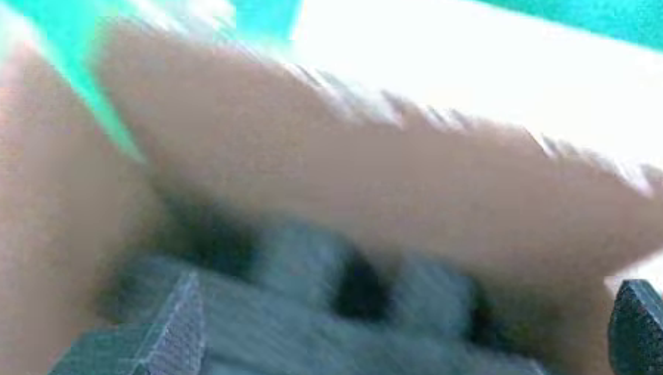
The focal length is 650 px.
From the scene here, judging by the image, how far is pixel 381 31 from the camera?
472 millimetres

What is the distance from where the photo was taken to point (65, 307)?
0.289 meters

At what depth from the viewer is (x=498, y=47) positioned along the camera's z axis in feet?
1.526

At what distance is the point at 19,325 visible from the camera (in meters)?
0.260

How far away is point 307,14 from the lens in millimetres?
479

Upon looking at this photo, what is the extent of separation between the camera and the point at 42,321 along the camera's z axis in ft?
0.897

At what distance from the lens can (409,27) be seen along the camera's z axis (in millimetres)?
472

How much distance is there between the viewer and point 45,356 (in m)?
0.280

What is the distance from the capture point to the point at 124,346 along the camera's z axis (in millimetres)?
116
